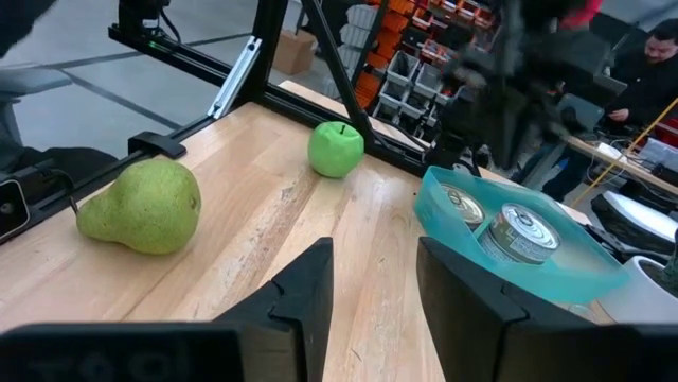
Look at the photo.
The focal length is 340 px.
For a grab at the centre of this view, which way should the robot correct to get the pear at (143, 207), left or right?
(A) right
(B) left
B
In the camera's view, should the gripper head left or right to get from the apple at (336, 149) to the pear at (143, 207)?
(A) left
(B) right
A
Reading the picture as a north-up map, is the apple at (336, 149) further south than the pear at (143, 207)?
(A) no
(B) yes
A
